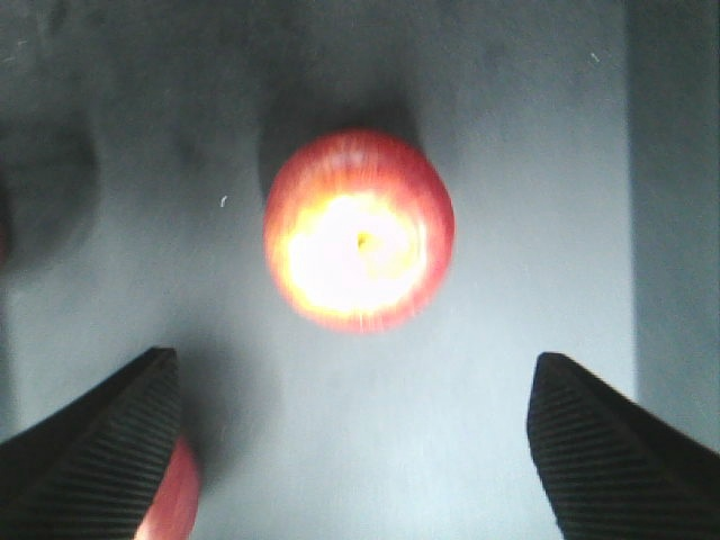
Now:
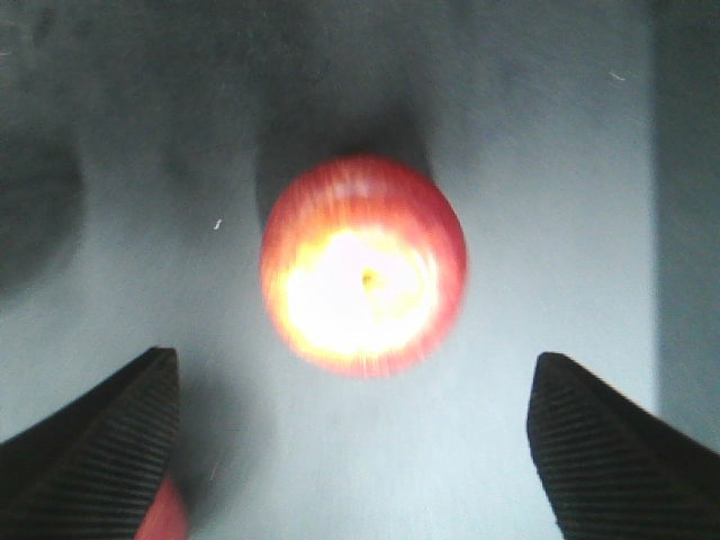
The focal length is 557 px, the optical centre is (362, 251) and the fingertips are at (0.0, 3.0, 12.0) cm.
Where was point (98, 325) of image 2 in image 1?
[113, 297]
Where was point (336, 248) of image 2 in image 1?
[333, 212]
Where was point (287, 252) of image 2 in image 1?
[288, 217]
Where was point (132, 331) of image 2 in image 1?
[144, 301]
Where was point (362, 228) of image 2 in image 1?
[357, 194]
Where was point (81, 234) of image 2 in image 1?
[95, 212]
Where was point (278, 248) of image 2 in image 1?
[280, 214]
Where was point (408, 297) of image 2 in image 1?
[400, 257]
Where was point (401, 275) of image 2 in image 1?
[393, 236]
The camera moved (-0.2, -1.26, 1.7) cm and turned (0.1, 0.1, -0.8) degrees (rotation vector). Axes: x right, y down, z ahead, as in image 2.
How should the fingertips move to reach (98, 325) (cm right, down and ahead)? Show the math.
In image 1: (113, 297)
Lens distortion: small
With the camera's turn undone = (113, 297) rotated by (-0.1, -0.1, 0.8) degrees = (111, 295)
Parallax in y = 295 - 325 = -30 px
Pixels from centre = 295 - 251 = 44 px
Depth = (focal length * move down - pixels from centre * move ahead) / parallax = (557 * (-1.26) - 44 * 1.7) / (-30) = (-701.82 - 74.8) / (-30) = -776.62 / (-30) = 25.9 cm
Right of the camera = (x - centre x) * depth / focal length = (98 - 362) * 25.9 / 557 = -12.3 cm
Down from the camera = (y - centre y) * depth / focal length = (325 - 251) * 25.9 / 557 = 3.4 cm
From the fingertips = (right, down, depth) - fingertips = (-12.3, 3.4, 25.9) - (0.0, 3.0, 12.0) = (-12.3, 0.4, 13.9) cm
Would closing now pinch that exact spot? no
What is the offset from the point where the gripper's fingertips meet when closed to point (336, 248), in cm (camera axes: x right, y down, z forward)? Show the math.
In image 1: (333, 212)
Lens distortion: small
With the camera's turn undone = (333, 212) rotated by (-0.1, -0.1, 0.8) degrees = (333, 213)
Parallax in y = 213 - 248 = -35 px
Pixels from centre = 213 - 251 = -38 px
Depth = (focal length * move down - pixels from centre * move ahead) / parallax = (557 * (-1.26) - (-38) * 1.7) / (-35) = (-701.82 - (-64.6)) / (-35) = -637.22 / (-35) = 18.2 cm
Right of the camera = (x - centre x) * depth / focal length = (336 - 362) * 18.2 / 557 = -0.8 cm
Down from the camera = (y - centre y) * depth / focal length = (248 - 251) * 18.2 / 557 = -0.1 cm
From the fingertips = (right, down, depth) - fingertips = (-0.8, -0.1, 18.2) - (0.0, 3.0, 12.0) = (-0.8, -3.1, 6.2) cm
Would closing now pinch that exact spot? no
